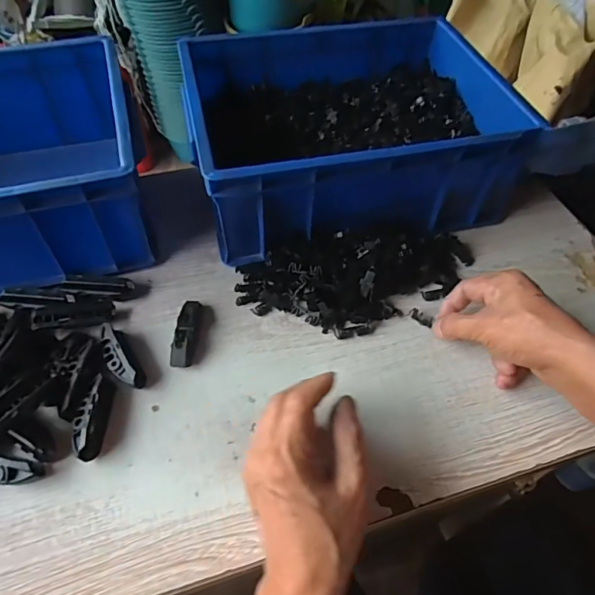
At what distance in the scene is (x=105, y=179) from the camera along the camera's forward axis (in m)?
0.392

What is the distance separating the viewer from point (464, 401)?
1.331 feet

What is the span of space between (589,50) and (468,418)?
3.774 feet

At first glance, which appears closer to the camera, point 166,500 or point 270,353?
point 166,500

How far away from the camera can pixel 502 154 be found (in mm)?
449

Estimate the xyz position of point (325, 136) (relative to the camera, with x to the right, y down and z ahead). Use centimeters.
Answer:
(3.5, -20.0, 57.1)

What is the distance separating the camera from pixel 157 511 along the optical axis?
1.144ft

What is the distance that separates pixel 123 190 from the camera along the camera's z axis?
1.336ft

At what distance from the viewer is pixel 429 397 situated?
1.338ft

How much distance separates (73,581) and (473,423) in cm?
32.7

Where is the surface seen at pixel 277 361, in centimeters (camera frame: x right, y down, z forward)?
(-1.8, 5.9, 42.9)

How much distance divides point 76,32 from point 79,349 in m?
1.391

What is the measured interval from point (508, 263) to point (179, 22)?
1257mm

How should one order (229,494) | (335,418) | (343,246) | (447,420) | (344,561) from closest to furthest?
1. (344,561)
2. (335,418)
3. (229,494)
4. (447,420)
5. (343,246)

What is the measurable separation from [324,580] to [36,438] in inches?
9.74

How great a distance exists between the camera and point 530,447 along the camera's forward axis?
0.384m

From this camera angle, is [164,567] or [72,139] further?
[72,139]

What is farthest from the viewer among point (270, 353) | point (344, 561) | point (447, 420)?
point (270, 353)

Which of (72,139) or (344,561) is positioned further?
(72,139)

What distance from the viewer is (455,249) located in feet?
1.672

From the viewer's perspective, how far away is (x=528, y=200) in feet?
1.861

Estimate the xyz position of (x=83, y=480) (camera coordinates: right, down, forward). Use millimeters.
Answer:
(-168, 143, 361)

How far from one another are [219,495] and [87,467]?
4.26 inches
